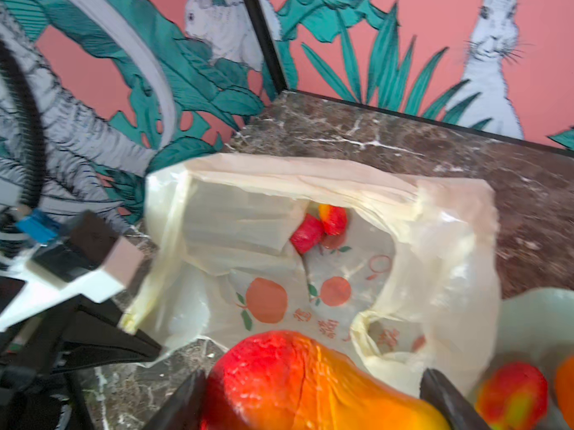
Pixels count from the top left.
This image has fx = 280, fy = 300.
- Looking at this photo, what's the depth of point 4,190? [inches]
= 21.7
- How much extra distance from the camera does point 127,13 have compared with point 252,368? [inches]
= 19.3
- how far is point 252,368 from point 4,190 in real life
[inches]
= 26.9
